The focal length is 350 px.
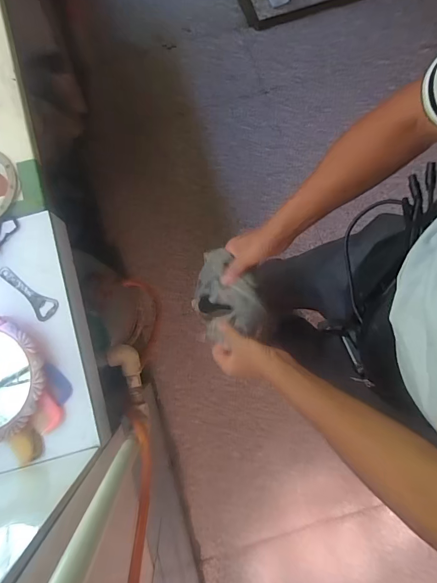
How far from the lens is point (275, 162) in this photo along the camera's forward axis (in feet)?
4.947

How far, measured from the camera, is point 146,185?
55.62 inches

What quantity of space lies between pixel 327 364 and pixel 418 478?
0.559m

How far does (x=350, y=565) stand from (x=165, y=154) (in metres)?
1.634

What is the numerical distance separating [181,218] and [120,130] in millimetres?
452

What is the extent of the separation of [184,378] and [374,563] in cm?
85.3

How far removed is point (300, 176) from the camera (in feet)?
4.988

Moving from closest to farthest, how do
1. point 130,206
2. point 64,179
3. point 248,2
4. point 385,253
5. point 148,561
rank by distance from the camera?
point 385,253
point 148,561
point 64,179
point 130,206
point 248,2

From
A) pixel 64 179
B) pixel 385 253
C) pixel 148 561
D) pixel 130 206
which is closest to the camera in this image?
pixel 385 253

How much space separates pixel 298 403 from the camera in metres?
0.469

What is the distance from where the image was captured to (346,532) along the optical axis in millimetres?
1286

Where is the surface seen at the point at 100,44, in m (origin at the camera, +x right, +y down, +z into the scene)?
(-0.550, -1.142, 1.454)

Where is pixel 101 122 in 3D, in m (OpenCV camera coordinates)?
(-0.492, -0.703, 1.332)

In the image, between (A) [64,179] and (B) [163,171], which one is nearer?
(A) [64,179]

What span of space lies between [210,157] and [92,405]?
1.241 m

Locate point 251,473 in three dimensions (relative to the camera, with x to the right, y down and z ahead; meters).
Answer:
(0.101, 0.619, 1.268)

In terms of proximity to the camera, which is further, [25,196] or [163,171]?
[163,171]

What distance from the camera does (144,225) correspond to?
4.517ft

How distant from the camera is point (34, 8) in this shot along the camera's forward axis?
956 mm

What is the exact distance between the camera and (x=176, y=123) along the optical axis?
4.709 ft

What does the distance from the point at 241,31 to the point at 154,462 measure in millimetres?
1837

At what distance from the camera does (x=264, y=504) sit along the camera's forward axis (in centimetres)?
126.7
